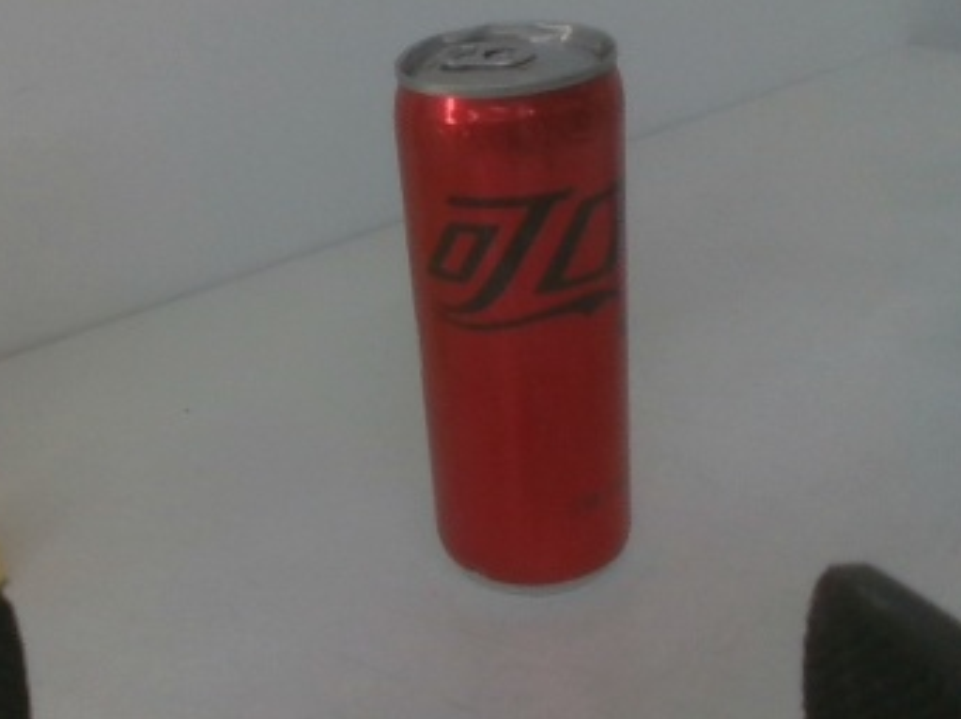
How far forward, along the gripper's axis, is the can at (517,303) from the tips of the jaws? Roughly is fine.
19 cm
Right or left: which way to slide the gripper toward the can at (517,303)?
Right
